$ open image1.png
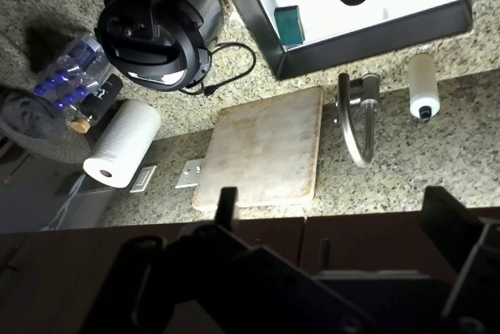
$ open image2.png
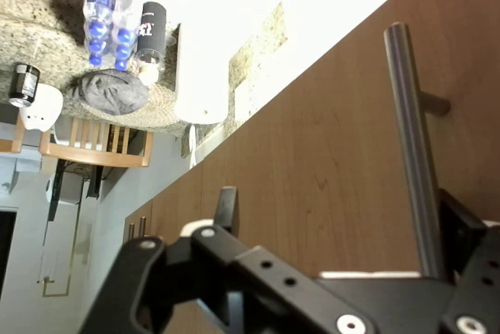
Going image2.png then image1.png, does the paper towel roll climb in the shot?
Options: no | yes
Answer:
no
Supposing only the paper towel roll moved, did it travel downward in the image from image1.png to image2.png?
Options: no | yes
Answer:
no
